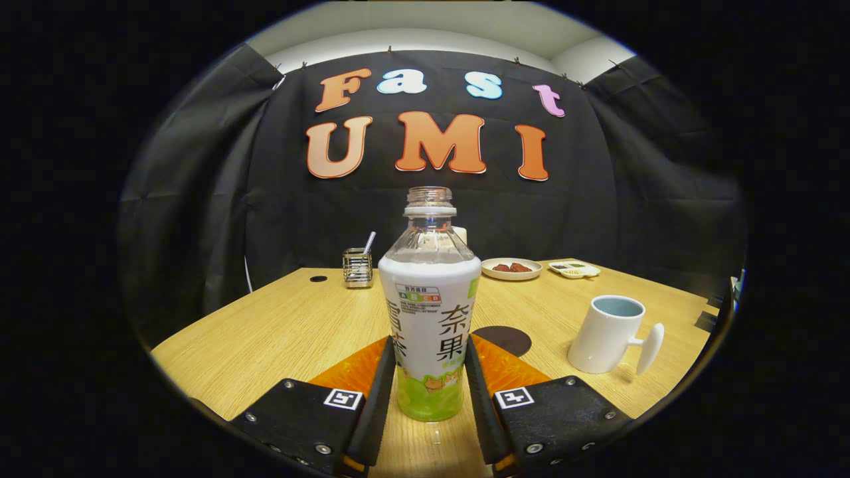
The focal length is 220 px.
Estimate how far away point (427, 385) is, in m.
0.115
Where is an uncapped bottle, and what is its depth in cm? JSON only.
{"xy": [430, 312], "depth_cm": 10.0}
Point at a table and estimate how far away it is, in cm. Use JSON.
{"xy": [265, 331], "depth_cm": 23.9}
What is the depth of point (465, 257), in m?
0.104
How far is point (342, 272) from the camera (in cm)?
63.8
